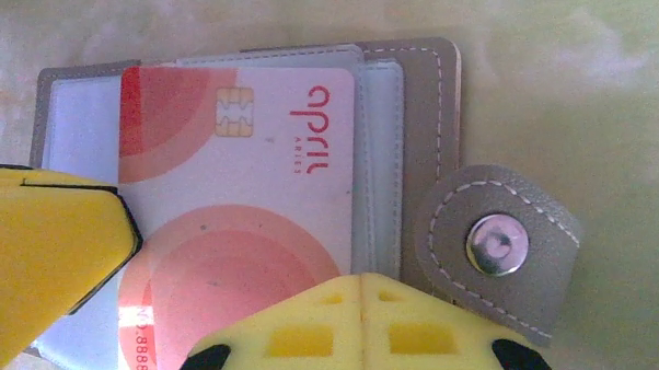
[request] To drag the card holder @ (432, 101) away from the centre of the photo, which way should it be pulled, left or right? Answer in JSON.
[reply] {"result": "right"}
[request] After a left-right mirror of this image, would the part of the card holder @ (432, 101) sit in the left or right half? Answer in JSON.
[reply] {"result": "left"}
